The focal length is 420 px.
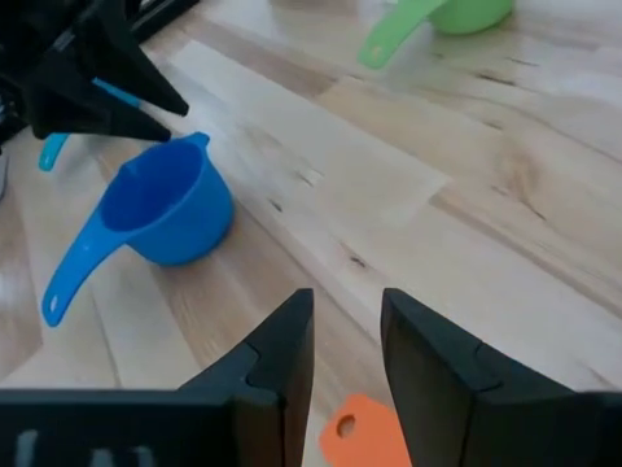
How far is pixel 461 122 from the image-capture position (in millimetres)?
264

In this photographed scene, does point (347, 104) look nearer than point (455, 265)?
No

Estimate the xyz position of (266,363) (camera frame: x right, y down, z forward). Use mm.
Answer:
(-7, 21, 66)

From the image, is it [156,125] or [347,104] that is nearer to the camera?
[156,125]

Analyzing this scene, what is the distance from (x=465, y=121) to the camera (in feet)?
0.86

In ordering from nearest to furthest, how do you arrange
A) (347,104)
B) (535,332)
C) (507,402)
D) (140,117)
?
(507,402) → (535,332) → (140,117) → (347,104)

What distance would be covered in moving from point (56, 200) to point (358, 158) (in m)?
0.30

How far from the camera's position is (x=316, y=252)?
0.802ft

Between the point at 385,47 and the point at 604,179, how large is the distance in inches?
6.45

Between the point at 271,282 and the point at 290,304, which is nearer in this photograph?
the point at 290,304

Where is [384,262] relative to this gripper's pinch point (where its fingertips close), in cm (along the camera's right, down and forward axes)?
(2.8, -0.4, 11.4)

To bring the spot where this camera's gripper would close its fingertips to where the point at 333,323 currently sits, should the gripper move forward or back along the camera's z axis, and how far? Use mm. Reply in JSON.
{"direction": "forward", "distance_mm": 104}

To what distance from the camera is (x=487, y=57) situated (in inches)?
11.51

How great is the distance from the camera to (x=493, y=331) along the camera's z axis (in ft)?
0.59

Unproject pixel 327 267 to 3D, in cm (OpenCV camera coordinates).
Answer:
(0.9, 1.9, 23.5)

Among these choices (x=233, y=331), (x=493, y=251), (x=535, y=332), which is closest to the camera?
(x=535, y=332)

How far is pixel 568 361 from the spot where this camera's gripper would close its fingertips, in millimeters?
111

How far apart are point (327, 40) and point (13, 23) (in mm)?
252

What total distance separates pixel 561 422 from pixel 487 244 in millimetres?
178

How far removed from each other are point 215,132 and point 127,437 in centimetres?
35.6

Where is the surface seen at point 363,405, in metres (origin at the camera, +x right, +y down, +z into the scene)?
(0.022, 0.073, 0.176)

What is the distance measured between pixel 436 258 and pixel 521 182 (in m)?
0.06

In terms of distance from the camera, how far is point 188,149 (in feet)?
0.90

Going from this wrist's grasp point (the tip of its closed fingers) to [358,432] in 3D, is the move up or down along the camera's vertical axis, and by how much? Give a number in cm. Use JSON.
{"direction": "down", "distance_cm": 6.1}

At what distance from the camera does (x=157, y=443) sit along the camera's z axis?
3.4 centimetres

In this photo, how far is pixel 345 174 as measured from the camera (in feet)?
0.90

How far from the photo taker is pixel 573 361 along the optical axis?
164 mm
